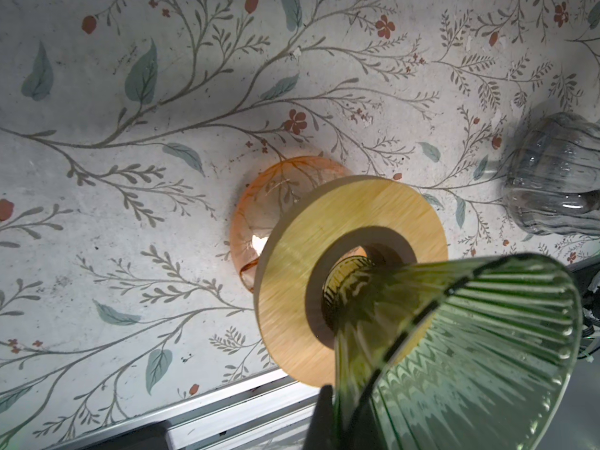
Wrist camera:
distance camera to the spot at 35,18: 17 cm.
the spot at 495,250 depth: 31 cm.
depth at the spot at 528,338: 11 cm.
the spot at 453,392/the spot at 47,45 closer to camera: The spot at 453,392.
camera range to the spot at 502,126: 27 cm.
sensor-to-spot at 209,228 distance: 22 cm.
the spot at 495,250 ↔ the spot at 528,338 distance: 23 cm.
